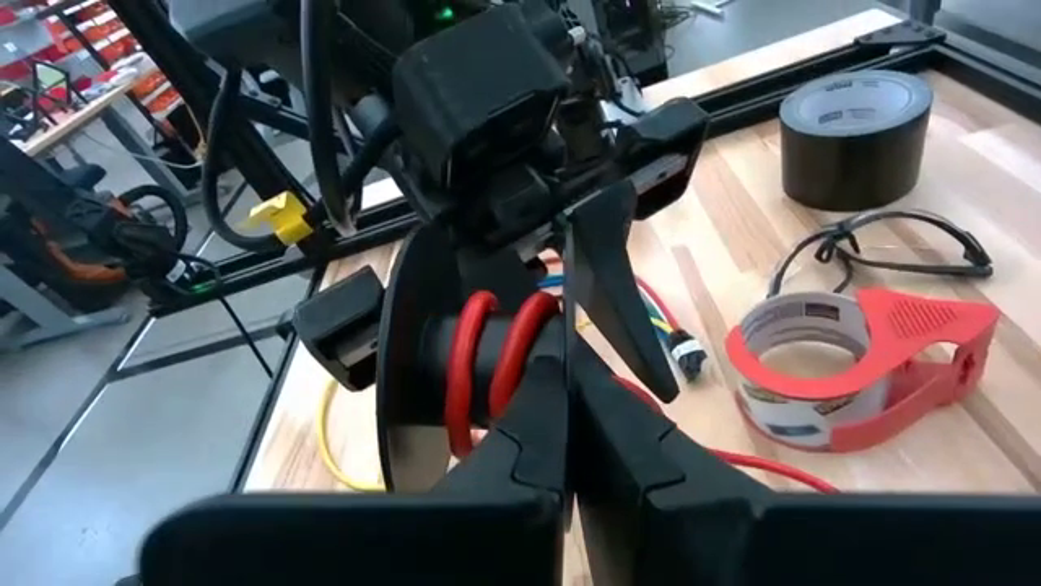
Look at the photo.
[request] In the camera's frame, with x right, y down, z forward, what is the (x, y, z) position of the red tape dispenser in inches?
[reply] 6.8, 2.7, 11.2
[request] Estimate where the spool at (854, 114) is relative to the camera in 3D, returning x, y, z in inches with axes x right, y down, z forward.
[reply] 10.7, -5.5, 16.5
